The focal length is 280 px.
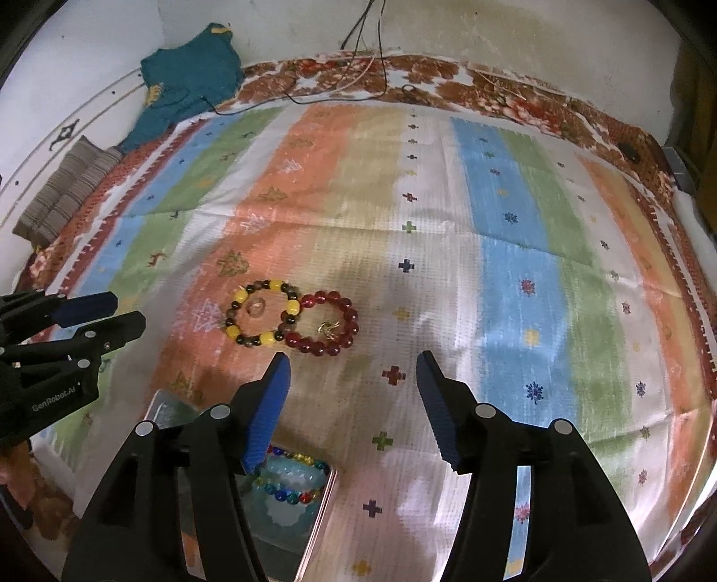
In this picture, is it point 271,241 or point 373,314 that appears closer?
point 373,314

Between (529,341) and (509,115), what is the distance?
2.062ft

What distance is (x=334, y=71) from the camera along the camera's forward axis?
24.69 inches

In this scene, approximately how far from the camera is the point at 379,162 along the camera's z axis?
38.4 centimetres

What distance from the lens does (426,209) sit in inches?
12.75

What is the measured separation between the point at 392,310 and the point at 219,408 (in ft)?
0.648

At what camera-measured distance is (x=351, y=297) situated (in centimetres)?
26.6

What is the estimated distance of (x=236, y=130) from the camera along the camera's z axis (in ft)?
1.595

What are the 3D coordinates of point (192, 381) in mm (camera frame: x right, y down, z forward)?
(-157, 84, 217)

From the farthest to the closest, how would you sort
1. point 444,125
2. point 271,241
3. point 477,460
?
1. point 444,125
2. point 271,241
3. point 477,460

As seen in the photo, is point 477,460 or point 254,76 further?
point 254,76

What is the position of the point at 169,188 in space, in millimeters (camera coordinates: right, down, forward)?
(-342, -189, 389)

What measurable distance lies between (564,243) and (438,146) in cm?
26.2

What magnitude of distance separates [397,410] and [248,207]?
308mm

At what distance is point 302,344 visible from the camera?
0.239 metres

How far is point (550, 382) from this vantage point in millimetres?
210

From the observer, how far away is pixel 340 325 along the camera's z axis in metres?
0.249

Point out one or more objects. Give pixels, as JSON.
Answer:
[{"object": "metal tin", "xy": [321, 511]}, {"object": "yellow bracelet", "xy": [262, 318]}]
